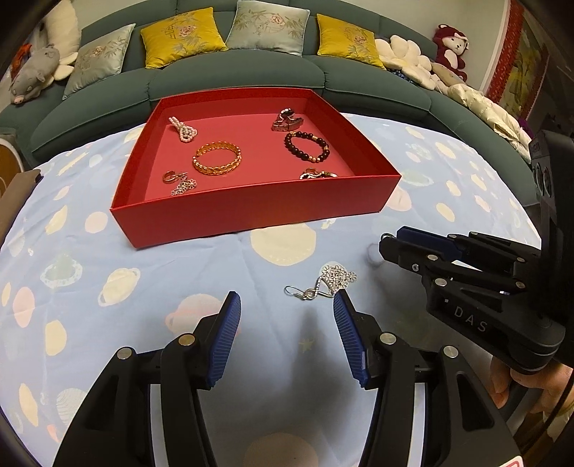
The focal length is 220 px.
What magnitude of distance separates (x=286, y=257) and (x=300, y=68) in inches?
35.02

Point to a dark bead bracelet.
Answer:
(307,146)

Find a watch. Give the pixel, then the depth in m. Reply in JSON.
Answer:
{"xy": [286, 120], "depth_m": 0.306}

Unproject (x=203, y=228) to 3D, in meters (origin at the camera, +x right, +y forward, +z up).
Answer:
(-0.066, 0.165, 0.010)

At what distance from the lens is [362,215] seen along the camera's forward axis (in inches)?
8.38

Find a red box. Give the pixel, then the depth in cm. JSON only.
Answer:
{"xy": [251, 210], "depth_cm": 16.4}

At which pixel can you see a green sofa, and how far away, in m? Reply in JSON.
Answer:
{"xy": [233, 75], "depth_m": 0.636}

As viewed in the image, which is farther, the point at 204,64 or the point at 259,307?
the point at 204,64

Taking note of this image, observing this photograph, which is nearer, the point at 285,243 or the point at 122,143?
the point at 285,243

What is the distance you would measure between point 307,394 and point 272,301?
6.9 cm

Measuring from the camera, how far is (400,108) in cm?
87.0

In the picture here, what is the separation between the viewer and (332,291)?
0.162 meters

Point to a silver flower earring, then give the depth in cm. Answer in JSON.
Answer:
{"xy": [325, 284], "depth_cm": 16.5}

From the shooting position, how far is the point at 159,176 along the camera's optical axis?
0.209 meters

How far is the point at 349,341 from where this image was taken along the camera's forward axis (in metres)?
0.087

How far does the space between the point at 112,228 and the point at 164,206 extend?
0.093m

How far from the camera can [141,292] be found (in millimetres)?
139

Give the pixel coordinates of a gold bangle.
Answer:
(217, 159)

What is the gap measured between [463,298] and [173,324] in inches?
6.80

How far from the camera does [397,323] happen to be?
15.1 centimetres

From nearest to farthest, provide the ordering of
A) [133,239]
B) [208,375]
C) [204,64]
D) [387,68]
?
[208,375] → [133,239] → [204,64] → [387,68]

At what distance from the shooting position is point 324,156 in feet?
0.843

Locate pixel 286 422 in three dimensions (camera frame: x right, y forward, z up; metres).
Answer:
(-0.001, 0.104, -0.112)
